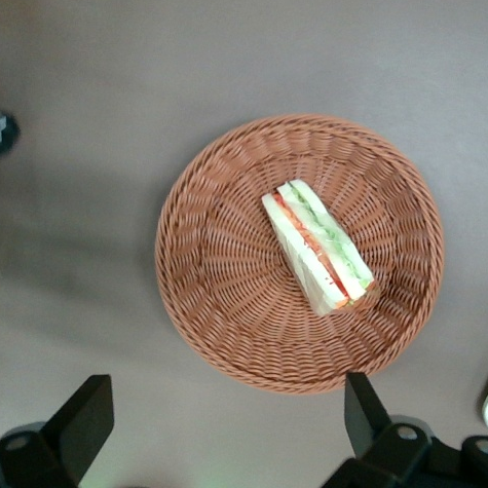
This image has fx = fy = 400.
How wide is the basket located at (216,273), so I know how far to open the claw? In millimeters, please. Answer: About 291 millimeters.
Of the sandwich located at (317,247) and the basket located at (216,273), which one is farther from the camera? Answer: The basket is more distant.
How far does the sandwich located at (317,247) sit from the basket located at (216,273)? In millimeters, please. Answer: About 142 millimeters.
